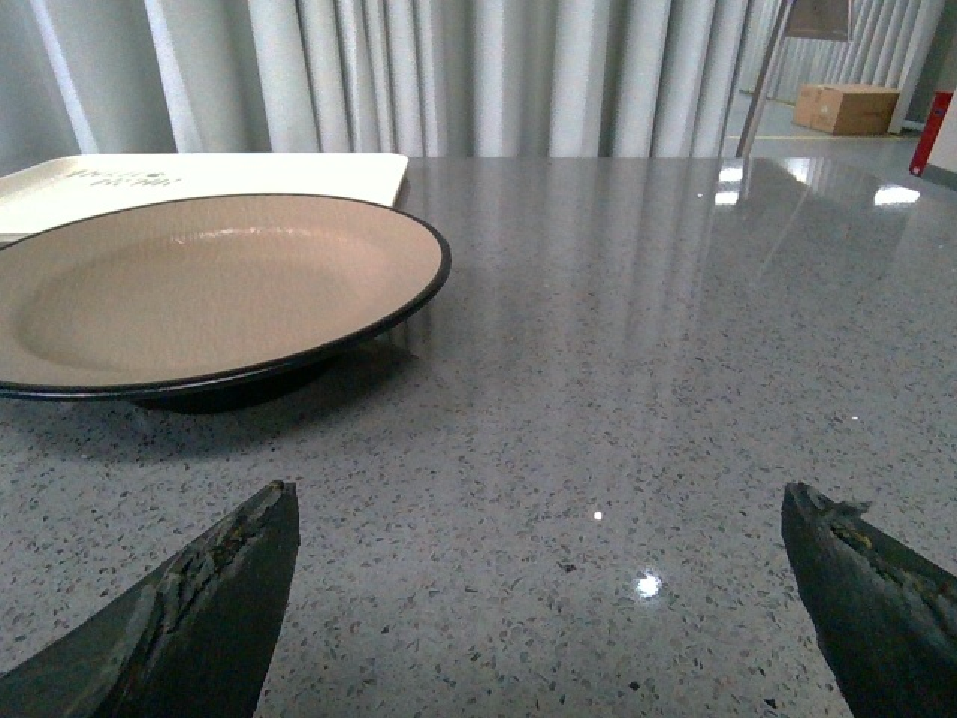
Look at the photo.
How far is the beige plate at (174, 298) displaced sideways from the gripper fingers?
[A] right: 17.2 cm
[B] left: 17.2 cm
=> [B]
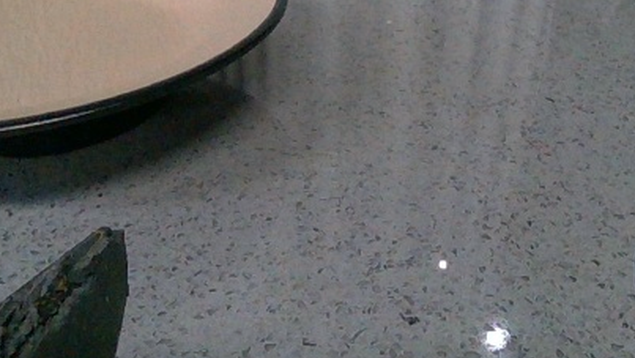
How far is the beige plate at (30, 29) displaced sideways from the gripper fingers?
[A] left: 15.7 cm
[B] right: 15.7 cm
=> [A]
